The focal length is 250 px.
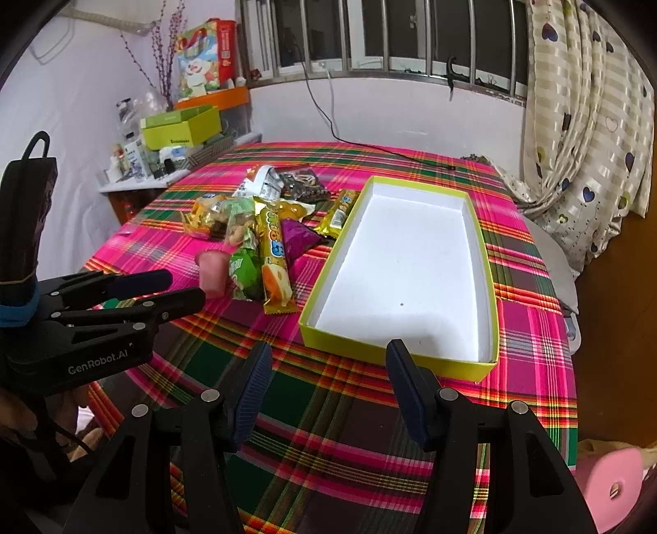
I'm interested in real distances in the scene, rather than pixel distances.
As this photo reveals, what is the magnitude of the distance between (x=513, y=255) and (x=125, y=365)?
39.4 centimetres

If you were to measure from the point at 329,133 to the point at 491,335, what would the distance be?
2.898ft

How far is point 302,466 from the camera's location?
0.136 metres

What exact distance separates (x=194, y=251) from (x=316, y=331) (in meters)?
0.232

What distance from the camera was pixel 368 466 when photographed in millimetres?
134

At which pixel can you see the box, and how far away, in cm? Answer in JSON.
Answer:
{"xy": [490, 288], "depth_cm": 19.4}

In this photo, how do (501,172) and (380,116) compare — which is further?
(380,116)

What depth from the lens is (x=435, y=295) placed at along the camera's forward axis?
9.10 inches

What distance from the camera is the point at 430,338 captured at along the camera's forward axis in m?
0.199

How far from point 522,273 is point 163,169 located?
0.908m

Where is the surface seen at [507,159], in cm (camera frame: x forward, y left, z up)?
(61.1, -59.9, 40.1)

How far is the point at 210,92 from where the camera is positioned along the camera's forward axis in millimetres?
651

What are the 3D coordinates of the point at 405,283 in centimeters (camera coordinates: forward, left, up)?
(24.5, -7.8, -0.4)

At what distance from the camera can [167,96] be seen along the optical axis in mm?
691

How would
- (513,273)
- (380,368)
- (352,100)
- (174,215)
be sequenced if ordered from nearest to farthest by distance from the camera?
(380,368) → (513,273) → (174,215) → (352,100)

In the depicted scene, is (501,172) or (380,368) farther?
(501,172)

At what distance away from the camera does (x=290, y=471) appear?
0.134m

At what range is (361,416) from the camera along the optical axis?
0.161 m
